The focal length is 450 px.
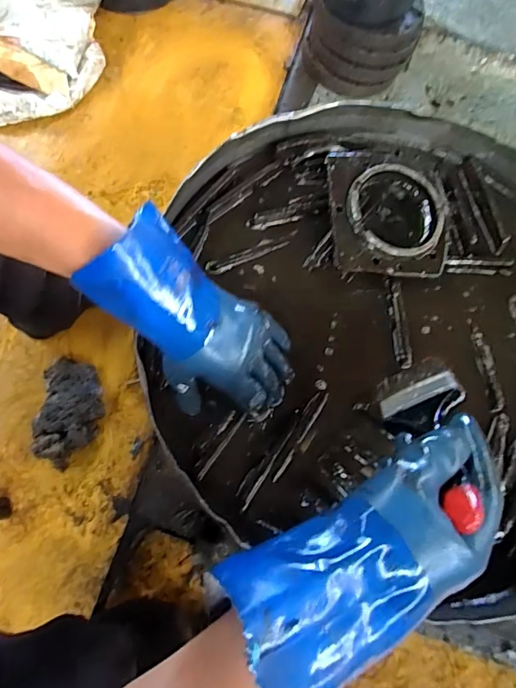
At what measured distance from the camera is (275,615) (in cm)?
22.9

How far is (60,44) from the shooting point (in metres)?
0.988

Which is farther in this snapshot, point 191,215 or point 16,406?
point 16,406

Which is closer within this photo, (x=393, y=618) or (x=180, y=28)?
(x=393, y=618)

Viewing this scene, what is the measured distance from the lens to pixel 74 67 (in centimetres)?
102.4

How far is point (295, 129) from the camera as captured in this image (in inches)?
23.23

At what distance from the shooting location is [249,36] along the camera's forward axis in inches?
45.69

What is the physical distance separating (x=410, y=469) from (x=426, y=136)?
1.640ft

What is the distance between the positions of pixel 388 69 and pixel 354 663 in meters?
1.150

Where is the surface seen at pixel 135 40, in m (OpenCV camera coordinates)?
(-0.323, -0.799, 1.091)

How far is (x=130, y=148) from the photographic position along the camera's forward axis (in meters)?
1.060

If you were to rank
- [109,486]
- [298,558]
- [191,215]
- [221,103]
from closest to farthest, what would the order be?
[298,558] < [191,215] < [109,486] < [221,103]

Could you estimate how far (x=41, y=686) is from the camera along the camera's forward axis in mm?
338

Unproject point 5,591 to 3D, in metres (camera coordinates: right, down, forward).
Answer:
(-0.416, 0.400, 0.733)

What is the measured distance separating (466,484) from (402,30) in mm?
1041

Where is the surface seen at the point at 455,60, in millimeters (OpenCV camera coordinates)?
(506, -736, 1133)

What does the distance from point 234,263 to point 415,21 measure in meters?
0.859

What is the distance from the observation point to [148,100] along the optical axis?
1.091 m

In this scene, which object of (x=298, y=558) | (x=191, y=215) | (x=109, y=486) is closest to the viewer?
(x=298, y=558)

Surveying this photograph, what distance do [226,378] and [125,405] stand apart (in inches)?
18.97

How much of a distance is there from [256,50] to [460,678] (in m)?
1.396

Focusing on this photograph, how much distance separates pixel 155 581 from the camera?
770 millimetres

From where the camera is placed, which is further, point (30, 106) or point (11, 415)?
point (30, 106)
